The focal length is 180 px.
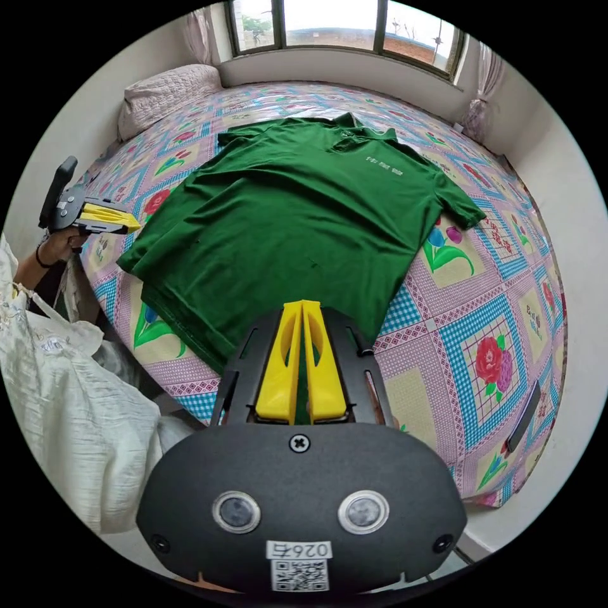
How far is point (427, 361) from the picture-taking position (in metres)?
0.253

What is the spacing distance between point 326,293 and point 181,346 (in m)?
0.264

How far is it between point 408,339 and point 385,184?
0.325 m

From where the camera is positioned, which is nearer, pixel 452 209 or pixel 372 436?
pixel 372 436

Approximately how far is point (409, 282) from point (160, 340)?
47.1 cm

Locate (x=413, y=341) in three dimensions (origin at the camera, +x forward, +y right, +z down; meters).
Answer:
(0.263, 0.179, 0.056)

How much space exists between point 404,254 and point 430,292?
0.293ft

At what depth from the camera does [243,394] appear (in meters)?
0.063

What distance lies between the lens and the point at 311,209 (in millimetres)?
286

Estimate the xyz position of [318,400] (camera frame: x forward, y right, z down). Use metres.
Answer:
(0.063, 0.005, 0.036)

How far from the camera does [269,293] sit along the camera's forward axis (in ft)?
0.803

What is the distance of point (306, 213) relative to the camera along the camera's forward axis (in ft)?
0.929

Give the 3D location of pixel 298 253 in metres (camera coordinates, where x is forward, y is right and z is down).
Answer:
(0.262, -0.012, -0.083)

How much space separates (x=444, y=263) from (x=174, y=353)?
55.5 cm

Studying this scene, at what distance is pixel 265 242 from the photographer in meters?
0.262

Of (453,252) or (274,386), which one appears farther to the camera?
(453,252)

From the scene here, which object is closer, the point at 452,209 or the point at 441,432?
the point at 441,432

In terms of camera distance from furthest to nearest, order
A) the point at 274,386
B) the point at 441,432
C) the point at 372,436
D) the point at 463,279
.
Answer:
the point at 463,279 → the point at 441,432 → the point at 274,386 → the point at 372,436

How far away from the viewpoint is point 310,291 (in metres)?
0.250

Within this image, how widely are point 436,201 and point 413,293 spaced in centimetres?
27.0

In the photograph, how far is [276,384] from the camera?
0.225ft

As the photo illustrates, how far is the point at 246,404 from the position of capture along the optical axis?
0.197 ft

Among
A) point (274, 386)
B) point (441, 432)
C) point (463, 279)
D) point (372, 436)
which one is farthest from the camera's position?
point (463, 279)
